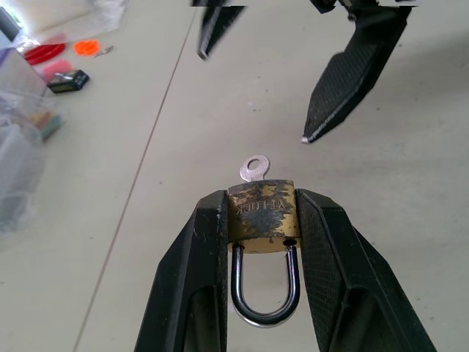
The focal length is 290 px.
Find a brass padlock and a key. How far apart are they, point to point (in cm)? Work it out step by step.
Brass padlock: pixel (261, 216), depth ≈ 8.9 cm
Key: pixel (255, 168), depth ≈ 10.9 cm
Offset across the image ≈ 1.6 cm
Depth offset = 10.9 - 8.9 = 2.0 cm
Total distance = √(offset across the image² + depth offset²) = √(1.6² + 2.0²) = 2.6 cm
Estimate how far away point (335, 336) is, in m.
0.066
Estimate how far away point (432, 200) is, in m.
0.173
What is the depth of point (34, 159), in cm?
28.0
